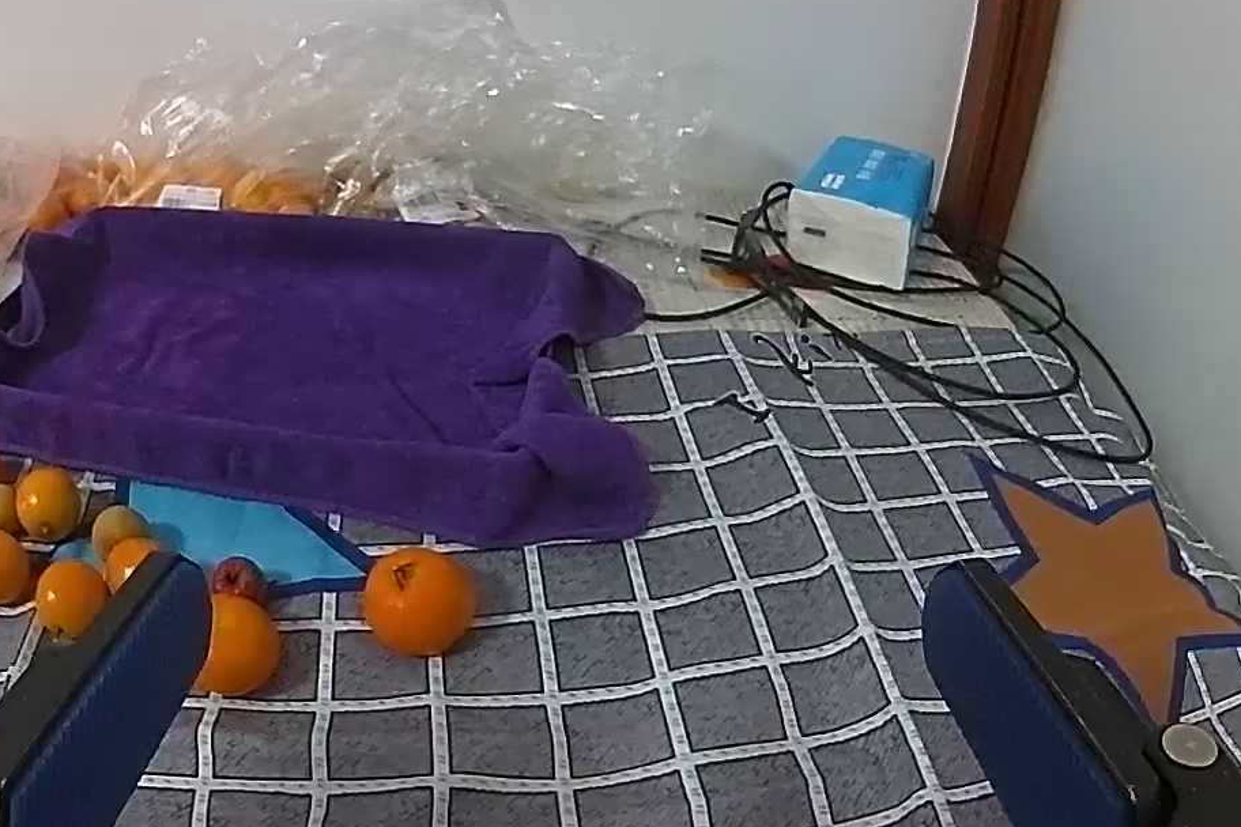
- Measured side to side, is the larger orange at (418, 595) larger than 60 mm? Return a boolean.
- False
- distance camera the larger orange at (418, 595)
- About 291 mm.
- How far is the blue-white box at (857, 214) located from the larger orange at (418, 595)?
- 392 mm
